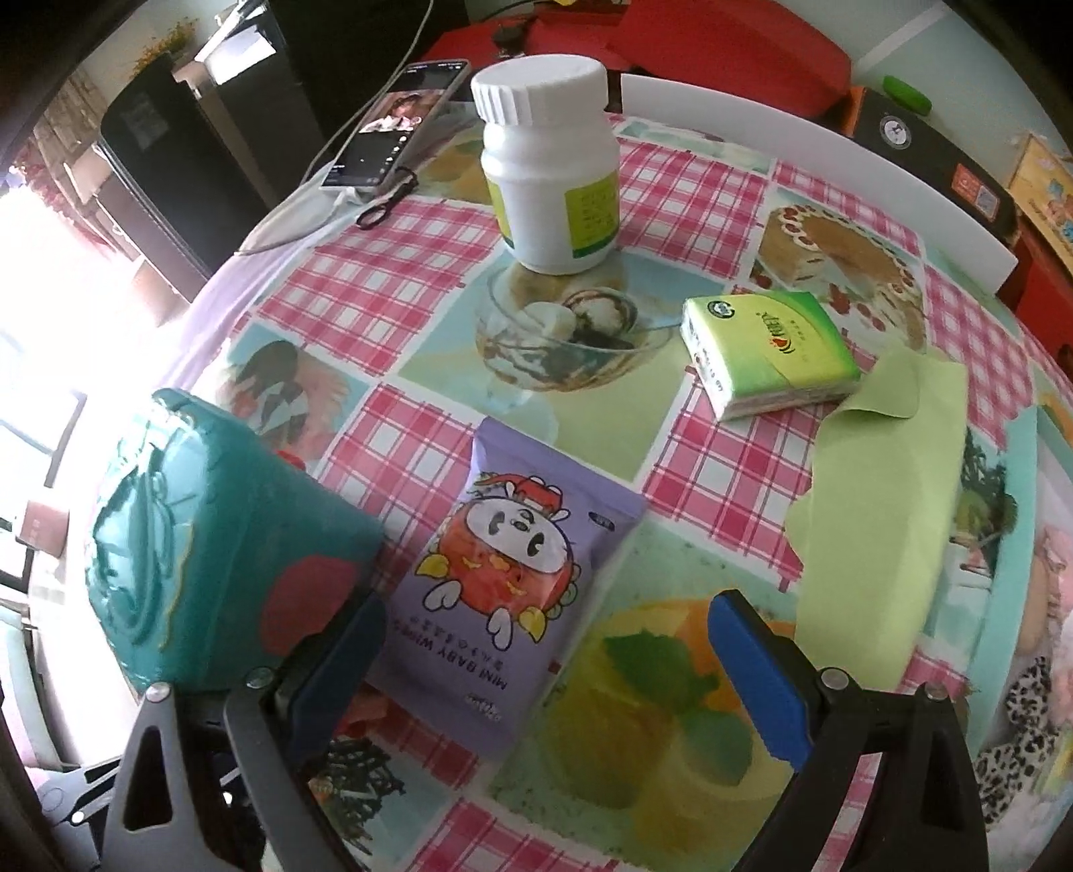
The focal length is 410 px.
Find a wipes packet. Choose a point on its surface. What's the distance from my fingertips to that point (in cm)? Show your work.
Where the fingertips would meet: pixel (547, 586), depth ≈ 12.9 cm
Wipes packet: pixel (486, 610), depth ≈ 11.6 cm
Ahead = object depth - fingertip depth = 11.6 - 12.9 = -1.3 cm
Right of the fingertips ≈ -1.8 cm
Down from the fingertips ≈ 0.4 cm
Straight-line distance = √(ahead² + right² + down²) = √((-1.3)² + (-1.8)² + 0.4²) = 2.3 cm
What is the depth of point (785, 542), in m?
0.126
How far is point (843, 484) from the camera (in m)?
0.128
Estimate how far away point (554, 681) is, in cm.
12.1
